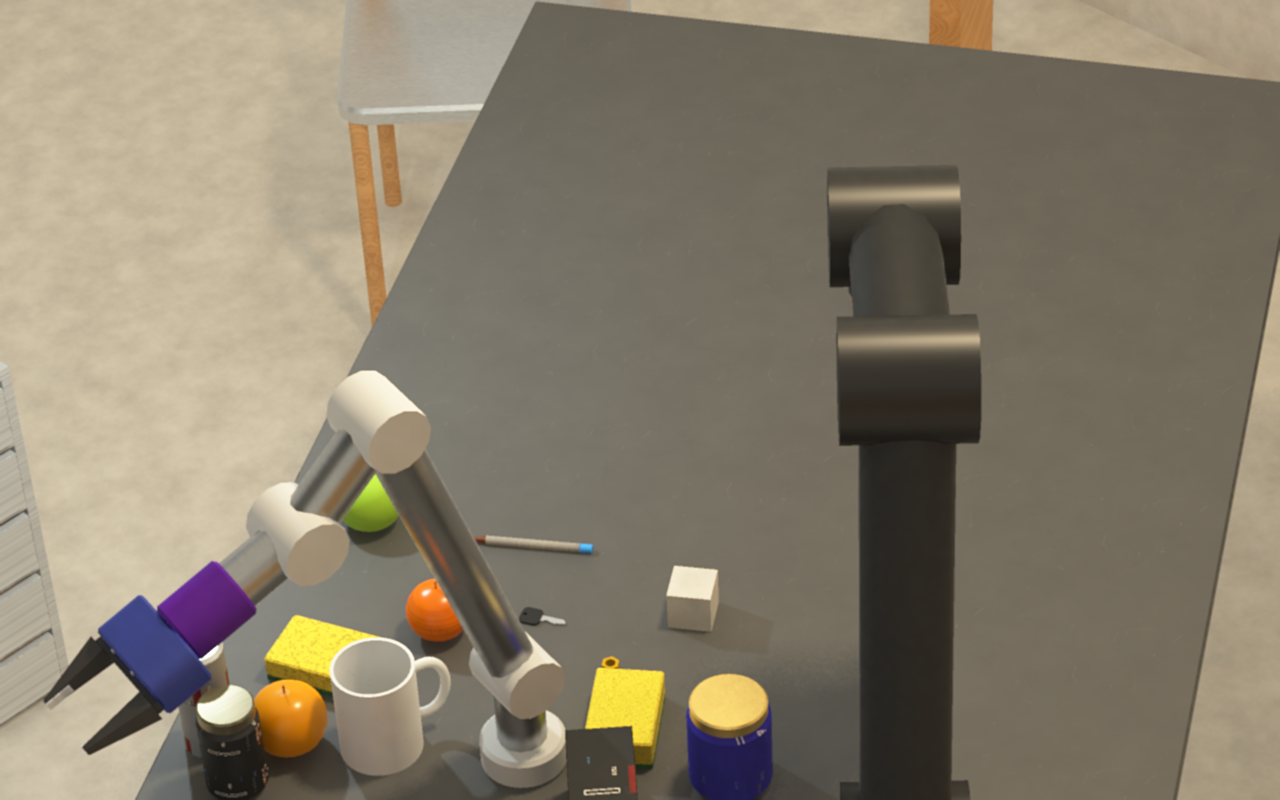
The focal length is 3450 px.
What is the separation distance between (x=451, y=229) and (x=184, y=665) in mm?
1193

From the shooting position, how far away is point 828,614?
3533mm

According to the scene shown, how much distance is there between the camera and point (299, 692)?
3.376m

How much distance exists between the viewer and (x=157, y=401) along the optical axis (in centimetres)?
530.8

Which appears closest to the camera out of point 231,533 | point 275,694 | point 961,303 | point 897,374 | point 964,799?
point 897,374

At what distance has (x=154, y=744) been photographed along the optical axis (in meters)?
4.735

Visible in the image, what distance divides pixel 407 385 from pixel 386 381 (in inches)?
32.14

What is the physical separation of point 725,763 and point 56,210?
2.712 m

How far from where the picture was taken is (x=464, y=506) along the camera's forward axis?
3.684m

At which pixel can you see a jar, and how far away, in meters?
(729,738), 3.276 meters

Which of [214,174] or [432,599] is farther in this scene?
[214,174]

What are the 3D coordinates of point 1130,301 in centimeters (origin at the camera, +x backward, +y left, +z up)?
(-391.0, -55.7, 11.2)

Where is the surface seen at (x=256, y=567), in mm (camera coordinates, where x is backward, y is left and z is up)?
(-3006, 335, -146)

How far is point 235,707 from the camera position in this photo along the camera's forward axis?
10.851 feet

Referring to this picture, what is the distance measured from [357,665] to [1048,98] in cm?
130.6

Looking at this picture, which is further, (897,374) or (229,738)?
(229,738)

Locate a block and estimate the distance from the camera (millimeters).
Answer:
(692, 598), 3494 millimeters

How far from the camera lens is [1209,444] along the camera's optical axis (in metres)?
3.714

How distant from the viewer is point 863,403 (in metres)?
2.842
